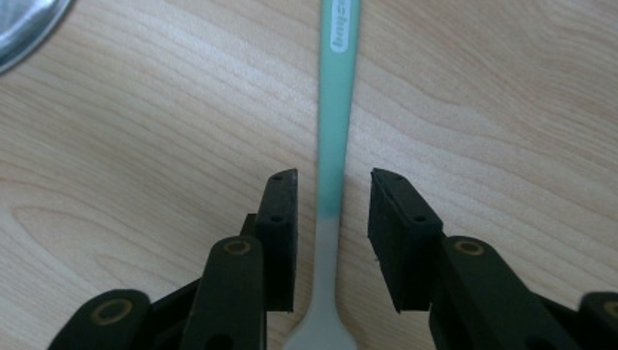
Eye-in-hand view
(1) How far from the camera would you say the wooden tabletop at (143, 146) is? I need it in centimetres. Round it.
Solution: 13 centimetres.
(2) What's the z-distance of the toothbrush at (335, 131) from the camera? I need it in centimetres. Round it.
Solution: 13 centimetres.
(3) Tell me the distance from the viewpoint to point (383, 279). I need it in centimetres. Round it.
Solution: 14 centimetres.
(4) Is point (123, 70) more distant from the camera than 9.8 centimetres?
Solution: Yes.
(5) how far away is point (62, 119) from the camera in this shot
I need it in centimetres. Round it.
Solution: 13 centimetres.
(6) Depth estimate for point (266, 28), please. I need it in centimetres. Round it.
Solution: 13 centimetres.
